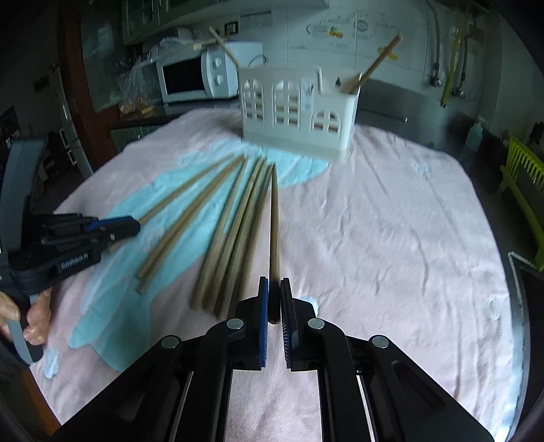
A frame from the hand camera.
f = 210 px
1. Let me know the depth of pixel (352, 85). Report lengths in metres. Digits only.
0.240
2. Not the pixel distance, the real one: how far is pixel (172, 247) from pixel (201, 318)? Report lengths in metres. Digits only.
0.084
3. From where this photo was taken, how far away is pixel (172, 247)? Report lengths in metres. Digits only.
0.197
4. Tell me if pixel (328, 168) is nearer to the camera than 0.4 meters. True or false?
true
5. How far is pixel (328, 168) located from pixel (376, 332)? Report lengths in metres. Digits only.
0.230
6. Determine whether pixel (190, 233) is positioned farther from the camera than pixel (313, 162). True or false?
false
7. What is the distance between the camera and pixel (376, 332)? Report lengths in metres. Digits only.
0.134
